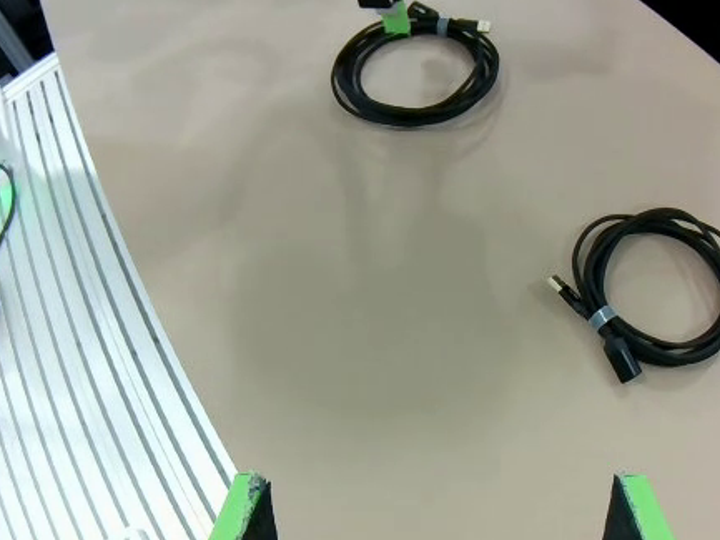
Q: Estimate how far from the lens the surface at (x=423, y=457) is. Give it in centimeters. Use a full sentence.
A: Seen from the camera, the surface at (x=423, y=457) lies at a depth of 39.6 centimeters.
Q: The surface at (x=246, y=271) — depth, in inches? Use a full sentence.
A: The surface at (x=246, y=271) lies at roughly 19.1 inches from the camera.
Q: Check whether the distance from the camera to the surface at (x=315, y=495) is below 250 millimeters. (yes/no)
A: no
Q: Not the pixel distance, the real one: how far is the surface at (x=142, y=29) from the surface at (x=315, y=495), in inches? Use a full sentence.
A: The straight-line distance between the surface at (x=142, y=29) and the surface at (x=315, y=495) is 23.2 inches.
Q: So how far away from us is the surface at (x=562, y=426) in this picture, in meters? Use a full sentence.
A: From the viewpoint of this photo, the surface at (x=562, y=426) is 0.391 meters away.
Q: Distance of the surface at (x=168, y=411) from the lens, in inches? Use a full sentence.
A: The z-distance from the camera to the surface at (x=168, y=411) is 23.6 inches.
